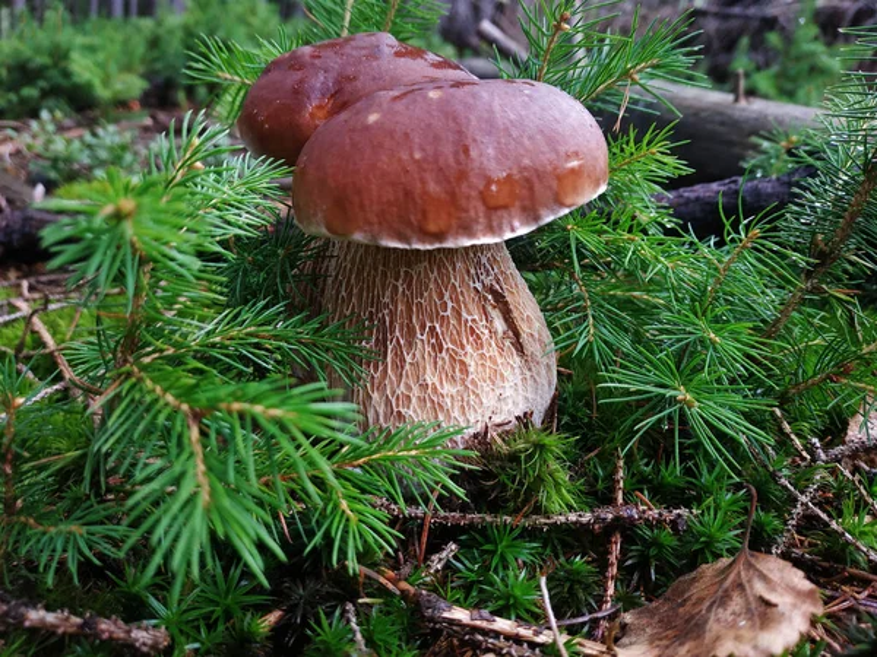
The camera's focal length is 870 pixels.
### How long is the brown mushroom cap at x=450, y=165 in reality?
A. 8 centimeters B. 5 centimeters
A

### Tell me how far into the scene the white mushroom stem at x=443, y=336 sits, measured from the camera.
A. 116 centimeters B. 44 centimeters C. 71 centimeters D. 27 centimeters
D

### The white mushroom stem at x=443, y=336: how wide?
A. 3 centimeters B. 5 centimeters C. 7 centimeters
C

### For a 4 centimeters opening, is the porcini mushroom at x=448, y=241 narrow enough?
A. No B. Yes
A

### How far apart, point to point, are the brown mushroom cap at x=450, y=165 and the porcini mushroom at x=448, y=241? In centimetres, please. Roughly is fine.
2 centimeters

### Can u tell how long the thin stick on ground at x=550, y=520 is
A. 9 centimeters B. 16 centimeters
A

